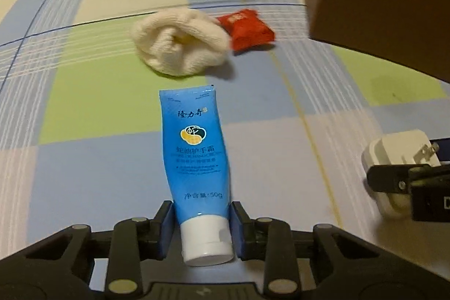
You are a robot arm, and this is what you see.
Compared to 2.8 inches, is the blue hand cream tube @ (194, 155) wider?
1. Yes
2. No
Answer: 2
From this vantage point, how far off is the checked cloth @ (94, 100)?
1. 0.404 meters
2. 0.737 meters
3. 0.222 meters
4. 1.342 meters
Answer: 3
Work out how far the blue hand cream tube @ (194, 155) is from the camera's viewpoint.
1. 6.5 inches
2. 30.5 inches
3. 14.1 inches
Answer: 1
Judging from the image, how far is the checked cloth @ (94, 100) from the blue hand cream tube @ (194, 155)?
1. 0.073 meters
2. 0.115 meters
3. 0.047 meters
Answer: 2
